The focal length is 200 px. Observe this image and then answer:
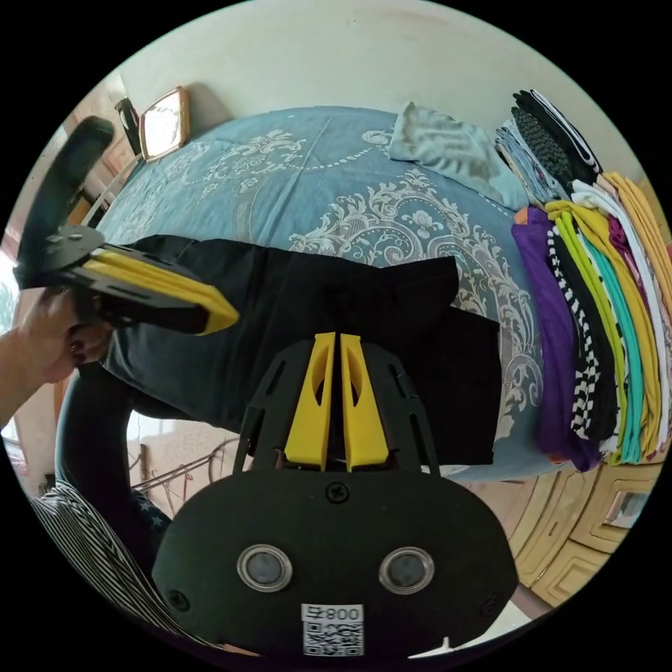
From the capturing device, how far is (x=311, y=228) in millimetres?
288

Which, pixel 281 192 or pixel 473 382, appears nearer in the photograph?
pixel 473 382

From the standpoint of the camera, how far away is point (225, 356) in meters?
0.23

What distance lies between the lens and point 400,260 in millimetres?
268

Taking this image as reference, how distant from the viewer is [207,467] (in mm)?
760

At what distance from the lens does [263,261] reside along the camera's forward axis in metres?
0.26

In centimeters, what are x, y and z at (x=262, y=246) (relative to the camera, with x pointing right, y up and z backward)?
(-12.6, 15.6, -28.5)

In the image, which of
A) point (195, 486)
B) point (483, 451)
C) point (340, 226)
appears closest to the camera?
point (483, 451)

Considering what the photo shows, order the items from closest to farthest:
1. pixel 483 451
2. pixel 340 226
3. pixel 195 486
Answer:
pixel 483 451 → pixel 340 226 → pixel 195 486

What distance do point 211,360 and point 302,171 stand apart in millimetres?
428

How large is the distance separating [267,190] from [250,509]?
0.47m

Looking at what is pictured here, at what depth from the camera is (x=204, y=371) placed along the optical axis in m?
0.23

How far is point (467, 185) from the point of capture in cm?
31.0

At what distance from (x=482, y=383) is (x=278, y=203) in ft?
1.47

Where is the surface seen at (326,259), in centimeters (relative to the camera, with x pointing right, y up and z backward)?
(-1.8, 11.6, -26.2)

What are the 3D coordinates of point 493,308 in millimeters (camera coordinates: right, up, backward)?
(238, 52, -247)

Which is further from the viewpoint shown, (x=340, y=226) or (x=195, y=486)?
(x=195, y=486)

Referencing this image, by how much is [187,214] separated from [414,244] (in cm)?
50.8

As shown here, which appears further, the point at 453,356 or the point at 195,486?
the point at 195,486

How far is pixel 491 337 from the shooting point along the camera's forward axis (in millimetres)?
227

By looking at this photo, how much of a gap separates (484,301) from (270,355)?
31.5 centimetres

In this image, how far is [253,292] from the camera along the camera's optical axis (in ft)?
0.82

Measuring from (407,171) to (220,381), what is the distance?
542 mm
